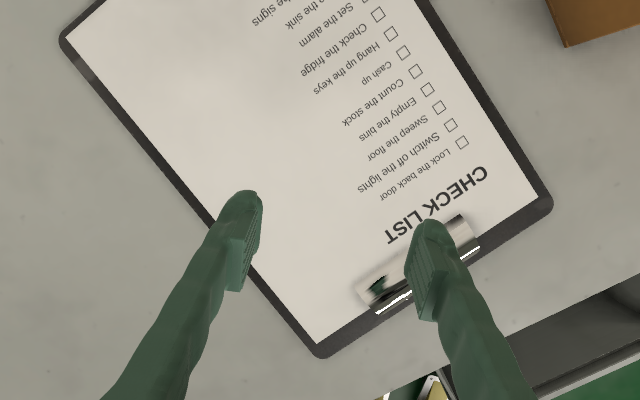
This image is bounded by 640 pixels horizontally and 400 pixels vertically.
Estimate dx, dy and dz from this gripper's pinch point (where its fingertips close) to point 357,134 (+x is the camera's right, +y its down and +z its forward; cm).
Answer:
(2.0, -6.6, 9.1)

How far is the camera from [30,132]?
273 millimetres

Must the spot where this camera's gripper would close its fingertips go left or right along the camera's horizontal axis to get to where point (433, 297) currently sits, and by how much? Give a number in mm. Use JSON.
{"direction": "right", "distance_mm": 37}

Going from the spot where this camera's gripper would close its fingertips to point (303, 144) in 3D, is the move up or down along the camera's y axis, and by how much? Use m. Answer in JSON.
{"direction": "up", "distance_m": 0.059}

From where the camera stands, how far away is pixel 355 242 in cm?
28.4

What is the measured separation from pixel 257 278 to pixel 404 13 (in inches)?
8.84

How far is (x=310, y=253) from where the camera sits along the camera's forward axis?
28.6cm

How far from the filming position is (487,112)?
26.4cm

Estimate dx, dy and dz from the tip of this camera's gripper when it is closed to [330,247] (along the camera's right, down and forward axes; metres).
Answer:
(0.001, 0.019, 0.109)

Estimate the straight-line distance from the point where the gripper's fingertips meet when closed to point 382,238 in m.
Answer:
0.115

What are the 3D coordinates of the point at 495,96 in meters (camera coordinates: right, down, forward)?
(0.128, -0.076, 0.265)

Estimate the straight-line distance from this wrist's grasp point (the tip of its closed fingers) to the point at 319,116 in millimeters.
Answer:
119

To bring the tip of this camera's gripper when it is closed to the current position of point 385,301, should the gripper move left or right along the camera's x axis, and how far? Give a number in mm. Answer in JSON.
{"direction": "right", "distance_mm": 43}

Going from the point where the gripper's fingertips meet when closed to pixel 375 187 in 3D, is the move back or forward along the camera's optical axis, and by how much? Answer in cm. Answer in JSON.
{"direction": "forward", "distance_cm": 9.9}

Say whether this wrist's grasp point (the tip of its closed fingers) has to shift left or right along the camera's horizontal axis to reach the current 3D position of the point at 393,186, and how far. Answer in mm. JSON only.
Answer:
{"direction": "right", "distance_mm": 48}

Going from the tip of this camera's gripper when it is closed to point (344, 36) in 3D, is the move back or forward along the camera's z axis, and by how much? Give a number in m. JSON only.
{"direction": "forward", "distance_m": 0.078}

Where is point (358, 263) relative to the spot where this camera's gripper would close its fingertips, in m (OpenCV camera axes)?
(0.023, 0.032, 0.111)

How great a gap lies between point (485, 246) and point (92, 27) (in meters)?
0.331

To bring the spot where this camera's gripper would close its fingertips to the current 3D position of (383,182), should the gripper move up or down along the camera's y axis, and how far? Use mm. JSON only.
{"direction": "up", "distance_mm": 31}

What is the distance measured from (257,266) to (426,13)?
0.733 ft
